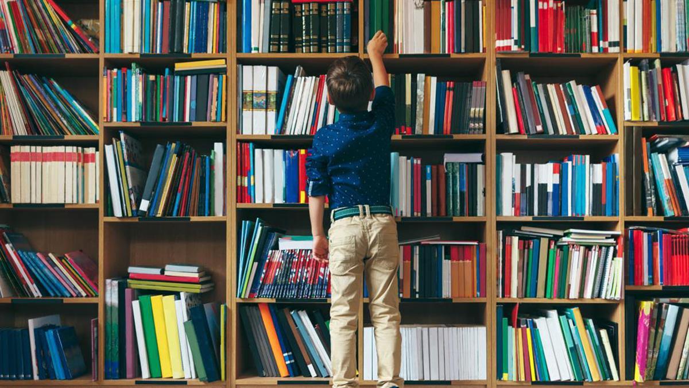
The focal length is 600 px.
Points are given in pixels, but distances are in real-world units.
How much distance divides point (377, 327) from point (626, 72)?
1697 millimetres

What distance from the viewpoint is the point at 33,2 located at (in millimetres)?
2891

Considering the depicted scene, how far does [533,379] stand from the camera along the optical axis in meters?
2.77

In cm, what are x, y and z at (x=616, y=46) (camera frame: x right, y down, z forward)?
(128, -70, 284)

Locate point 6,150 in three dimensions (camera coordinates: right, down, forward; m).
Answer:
(-1.70, -0.22, 3.02)

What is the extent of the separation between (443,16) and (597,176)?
1.05 metres

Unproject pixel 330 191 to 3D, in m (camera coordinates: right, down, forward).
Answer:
(-0.06, -0.01, 2.47)

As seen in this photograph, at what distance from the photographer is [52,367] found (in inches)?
111

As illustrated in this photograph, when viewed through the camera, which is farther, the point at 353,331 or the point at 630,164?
the point at 630,164

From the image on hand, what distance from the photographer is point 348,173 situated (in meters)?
2.38

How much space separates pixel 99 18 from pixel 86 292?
136 centimetres

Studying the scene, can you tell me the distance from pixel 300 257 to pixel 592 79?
181cm

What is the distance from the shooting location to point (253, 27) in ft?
9.41

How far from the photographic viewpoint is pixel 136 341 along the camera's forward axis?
285 centimetres

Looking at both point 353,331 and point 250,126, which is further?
point 250,126

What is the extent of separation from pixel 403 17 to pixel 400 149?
671mm

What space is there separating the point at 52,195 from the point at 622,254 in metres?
2.70

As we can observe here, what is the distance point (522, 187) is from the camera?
9.32 feet

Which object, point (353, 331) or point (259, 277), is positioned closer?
point (353, 331)

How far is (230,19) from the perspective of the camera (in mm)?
2873

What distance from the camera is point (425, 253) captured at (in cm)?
280
